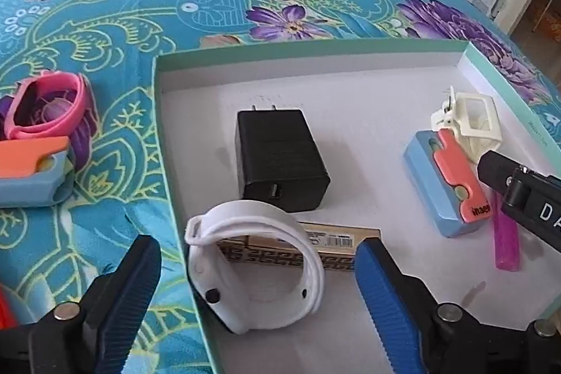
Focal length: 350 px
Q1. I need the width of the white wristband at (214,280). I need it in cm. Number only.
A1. 4.6

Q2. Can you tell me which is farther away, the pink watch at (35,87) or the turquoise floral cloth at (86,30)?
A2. turquoise floral cloth

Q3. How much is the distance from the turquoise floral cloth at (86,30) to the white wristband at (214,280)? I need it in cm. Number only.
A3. 23.4

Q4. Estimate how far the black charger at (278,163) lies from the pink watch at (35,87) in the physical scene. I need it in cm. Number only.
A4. 17.1

